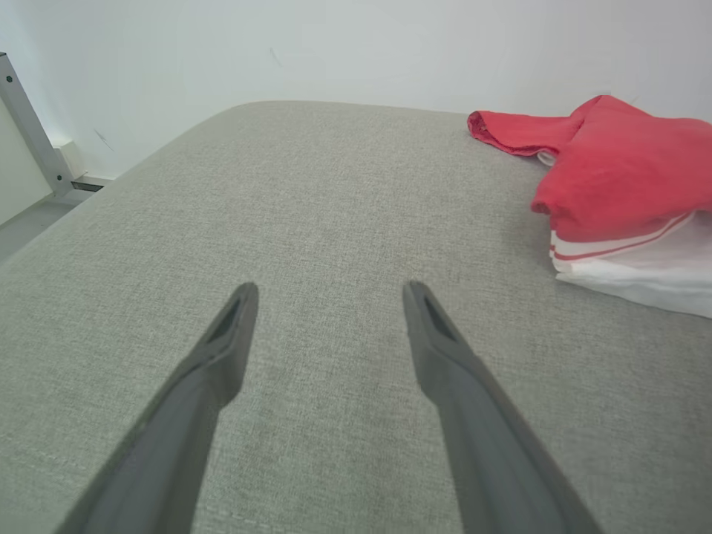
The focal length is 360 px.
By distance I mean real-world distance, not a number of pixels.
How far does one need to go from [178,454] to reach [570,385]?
18.6 centimetres

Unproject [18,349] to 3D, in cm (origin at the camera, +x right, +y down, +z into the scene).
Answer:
(-20.2, 4.9, 19.3)

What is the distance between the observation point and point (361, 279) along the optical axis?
0.224 metres

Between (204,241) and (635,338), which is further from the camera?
(204,241)

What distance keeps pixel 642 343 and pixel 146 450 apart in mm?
235

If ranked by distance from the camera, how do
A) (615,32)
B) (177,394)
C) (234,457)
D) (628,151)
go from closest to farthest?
(177,394) < (234,457) < (628,151) < (615,32)

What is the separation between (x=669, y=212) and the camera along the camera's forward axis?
0.200 m

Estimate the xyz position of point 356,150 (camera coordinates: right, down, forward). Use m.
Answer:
(0.000, -0.109, 0.345)

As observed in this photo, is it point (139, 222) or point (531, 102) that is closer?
point (139, 222)

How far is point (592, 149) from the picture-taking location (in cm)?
22.1

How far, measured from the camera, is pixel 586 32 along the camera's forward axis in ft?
1.777

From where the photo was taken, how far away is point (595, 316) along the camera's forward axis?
20.9 cm

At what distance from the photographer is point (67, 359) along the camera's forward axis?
189 mm

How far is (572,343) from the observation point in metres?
0.198

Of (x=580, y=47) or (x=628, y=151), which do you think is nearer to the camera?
(x=628, y=151)

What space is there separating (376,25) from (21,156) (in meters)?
0.764

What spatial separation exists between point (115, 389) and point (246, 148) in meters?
0.256

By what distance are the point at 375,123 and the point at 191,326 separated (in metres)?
0.306

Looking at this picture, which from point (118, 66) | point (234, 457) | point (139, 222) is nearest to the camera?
point (234, 457)

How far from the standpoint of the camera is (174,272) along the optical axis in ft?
0.748

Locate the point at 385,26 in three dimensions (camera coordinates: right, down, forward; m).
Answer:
(0.046, -0.377, 0.581)

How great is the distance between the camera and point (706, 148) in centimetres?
22.9
